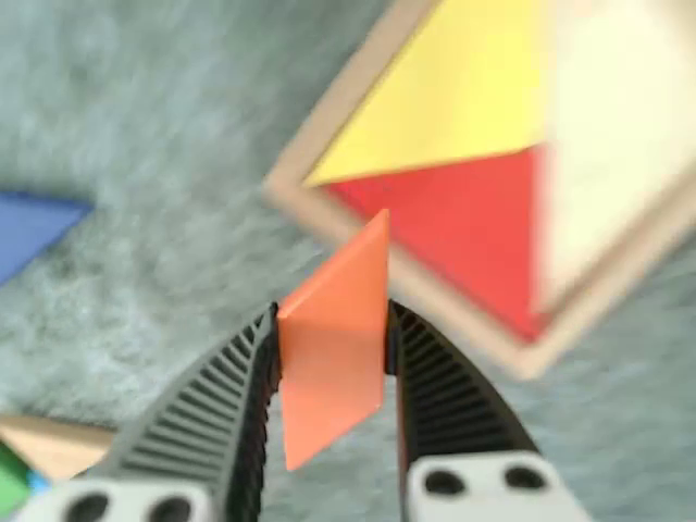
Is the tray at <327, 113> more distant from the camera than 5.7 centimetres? yes
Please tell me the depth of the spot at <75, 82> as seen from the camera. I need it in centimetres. 14.9 centimetres
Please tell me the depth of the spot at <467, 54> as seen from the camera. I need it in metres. 0.135 metres
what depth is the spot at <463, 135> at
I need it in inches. 5.7 inches
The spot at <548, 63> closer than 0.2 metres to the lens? yes
